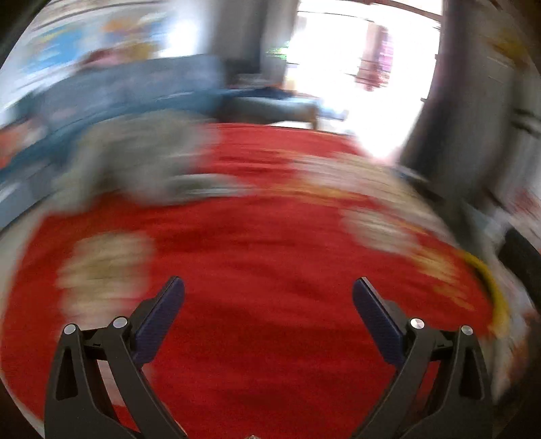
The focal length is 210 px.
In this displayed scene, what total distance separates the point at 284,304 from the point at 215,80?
300.0cm

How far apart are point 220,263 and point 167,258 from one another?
0.06m

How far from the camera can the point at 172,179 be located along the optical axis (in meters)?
0.29

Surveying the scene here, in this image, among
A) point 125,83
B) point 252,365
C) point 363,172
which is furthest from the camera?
point 125,83

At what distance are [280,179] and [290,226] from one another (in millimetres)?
126

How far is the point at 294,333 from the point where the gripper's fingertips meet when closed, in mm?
83

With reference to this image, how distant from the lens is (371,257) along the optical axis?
26.3cm

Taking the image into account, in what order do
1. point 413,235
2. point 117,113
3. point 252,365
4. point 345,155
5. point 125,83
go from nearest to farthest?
point 252,365, point 413,235, point 345,155, point 117,113, point 125,83

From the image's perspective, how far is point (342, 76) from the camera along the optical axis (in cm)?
203.2

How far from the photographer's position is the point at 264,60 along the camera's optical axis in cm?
203.1

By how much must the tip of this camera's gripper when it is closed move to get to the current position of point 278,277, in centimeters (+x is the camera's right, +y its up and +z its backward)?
(1.0, -2.5, -8.8)

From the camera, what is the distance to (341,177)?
1.394 feet

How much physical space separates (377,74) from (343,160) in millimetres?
2767

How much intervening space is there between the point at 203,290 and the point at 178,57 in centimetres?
284.0

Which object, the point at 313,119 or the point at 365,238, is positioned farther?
the point at 313,119

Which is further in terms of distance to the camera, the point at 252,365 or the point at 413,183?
the point at 413,183

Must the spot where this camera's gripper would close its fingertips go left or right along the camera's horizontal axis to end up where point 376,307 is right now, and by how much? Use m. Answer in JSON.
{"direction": "right", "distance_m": 0.049}

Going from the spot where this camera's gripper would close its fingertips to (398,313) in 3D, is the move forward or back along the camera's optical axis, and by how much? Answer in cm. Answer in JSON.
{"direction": "back", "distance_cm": 6.0}

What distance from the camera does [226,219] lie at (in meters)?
0.27

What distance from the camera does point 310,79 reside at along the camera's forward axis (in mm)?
2265

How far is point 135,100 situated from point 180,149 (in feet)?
7.12

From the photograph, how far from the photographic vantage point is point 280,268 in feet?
0.75

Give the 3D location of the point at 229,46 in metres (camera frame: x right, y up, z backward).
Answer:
(-0.611, 2.693, -2.306)

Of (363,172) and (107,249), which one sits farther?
(363,172)

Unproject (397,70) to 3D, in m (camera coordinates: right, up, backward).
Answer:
(1.726, 2.047, -1.828)

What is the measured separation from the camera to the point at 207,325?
16.7 centimetres

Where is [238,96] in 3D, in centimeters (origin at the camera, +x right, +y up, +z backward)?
(-31.9, 130.7, -187.1)
